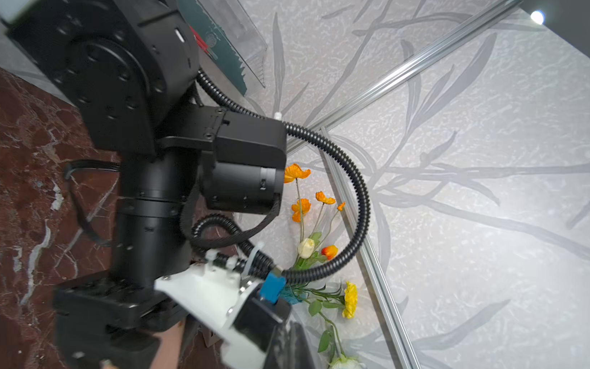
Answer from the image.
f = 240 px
Operator: Who's farther from the camera here, point 429,112 or point 83,198?
Robot: Point 429,112 is the farther one.
Operator: which of point 504,179 and point 448,122 does the camera see from farther away
Robot: Point 448,122 is further.
Operator: Please tell me the depth of point 523,280 as seen from the camera. A rough figure will do.
Robot: Roughly 46 cm from the viewpoint.
Operator: Tell me: point 555,216 or point 438,168, which is nearer the camera?
Robot: Point 555,216 is closer.
